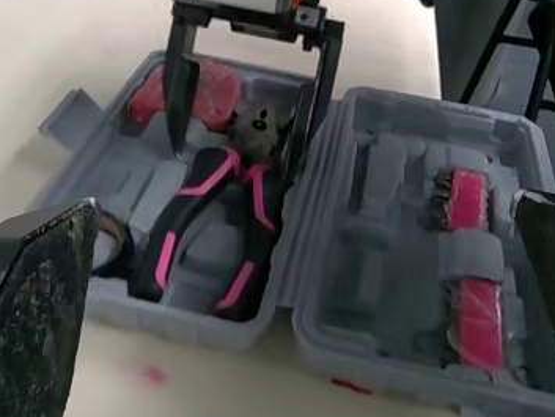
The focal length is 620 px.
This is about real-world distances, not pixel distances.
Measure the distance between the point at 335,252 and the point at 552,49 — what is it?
2.794ft

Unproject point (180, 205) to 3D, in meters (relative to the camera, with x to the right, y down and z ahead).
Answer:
(-0.044, -0.002, 0.282)

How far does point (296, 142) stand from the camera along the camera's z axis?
0.312 meters

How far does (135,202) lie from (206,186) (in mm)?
34

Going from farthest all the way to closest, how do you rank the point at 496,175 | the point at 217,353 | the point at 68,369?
the point at 496,175 > the point at 217,353 > the point at 68,369

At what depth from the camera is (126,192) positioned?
0.289 m

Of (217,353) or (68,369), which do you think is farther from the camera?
(217,353)

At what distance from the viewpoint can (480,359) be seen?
24.3cm

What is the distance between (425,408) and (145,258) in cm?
12.3

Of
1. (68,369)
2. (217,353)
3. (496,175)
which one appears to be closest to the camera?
(68,369)

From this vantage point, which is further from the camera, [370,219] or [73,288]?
[370,219]

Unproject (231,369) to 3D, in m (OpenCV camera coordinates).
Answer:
(-0.017, 0.060, 0.238)

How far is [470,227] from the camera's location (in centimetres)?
30.0

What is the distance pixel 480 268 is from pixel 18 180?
0.218 metres

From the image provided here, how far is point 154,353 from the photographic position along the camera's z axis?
9.45 inches

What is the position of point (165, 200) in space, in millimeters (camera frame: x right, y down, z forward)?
(-51, -4, 283)

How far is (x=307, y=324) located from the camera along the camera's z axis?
0.240m

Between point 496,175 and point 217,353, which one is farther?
point 496,175

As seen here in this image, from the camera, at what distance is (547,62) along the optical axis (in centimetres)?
98.7

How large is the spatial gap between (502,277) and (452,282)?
0.070ft

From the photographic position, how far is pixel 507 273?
0.290 meters

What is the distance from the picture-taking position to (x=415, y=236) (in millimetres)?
299

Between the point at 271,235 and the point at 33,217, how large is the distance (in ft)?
0.643
